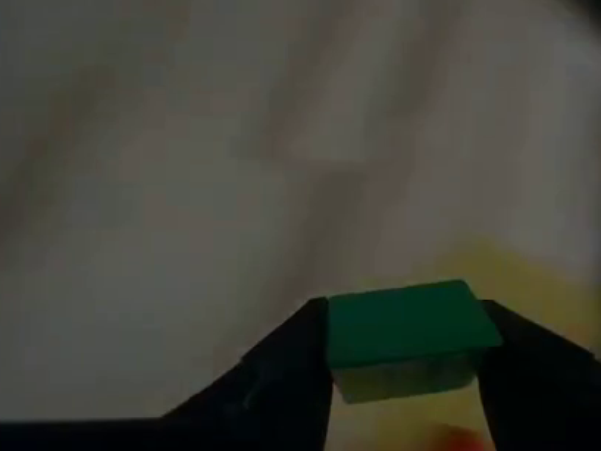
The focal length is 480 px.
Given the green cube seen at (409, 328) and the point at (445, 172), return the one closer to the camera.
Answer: the green cube seen at (409, 328)
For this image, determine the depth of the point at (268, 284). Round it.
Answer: 25 centimeters
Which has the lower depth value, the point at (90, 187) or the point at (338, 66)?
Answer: the point at (90, 187)
